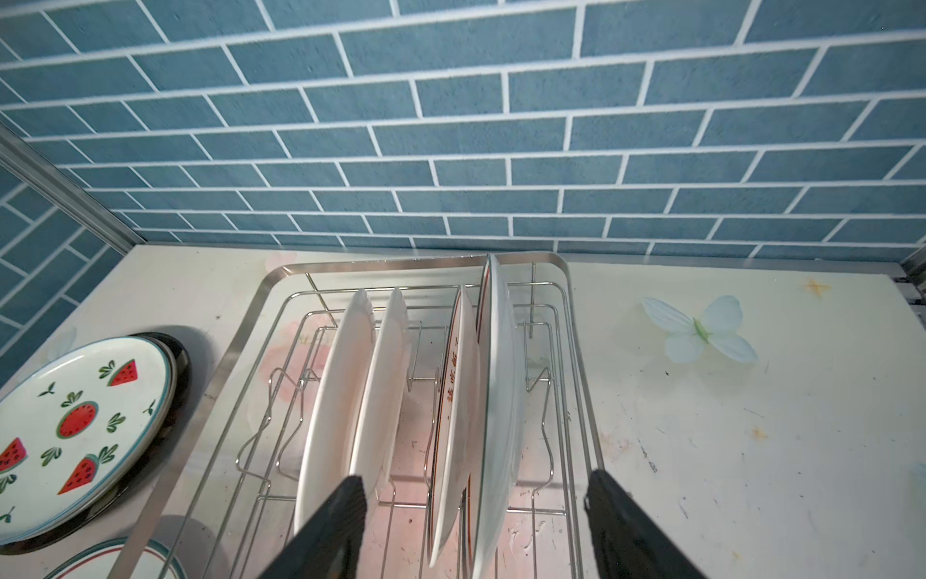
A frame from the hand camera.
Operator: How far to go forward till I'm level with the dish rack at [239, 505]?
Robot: 14.9cm more.
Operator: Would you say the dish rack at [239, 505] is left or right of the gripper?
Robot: Going by the photo, left.
